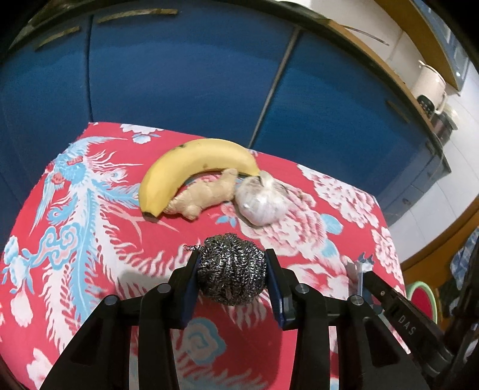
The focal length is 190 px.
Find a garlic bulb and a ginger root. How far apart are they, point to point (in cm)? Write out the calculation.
Garlic bulb: pixel (263, 201), depth ≈ 16.7 cm
Ginger root: pixel (207, 195), depth ≈ 17.0 cm
Offset in the image plane ≈ 5.2 cm
Depth offset = 17.0 − 16.7 = 0.3 cm
Distance = √(offset in the image plane² + depth offset²) = √(5.2² + 0.3²) = 5.2 cm
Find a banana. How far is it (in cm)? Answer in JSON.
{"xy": [191, 168], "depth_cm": 18.3}
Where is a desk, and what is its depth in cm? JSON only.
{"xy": [89, 239], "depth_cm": 12.7}
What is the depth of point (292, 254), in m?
0.177
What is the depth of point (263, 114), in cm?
35.7
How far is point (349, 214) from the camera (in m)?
0.248
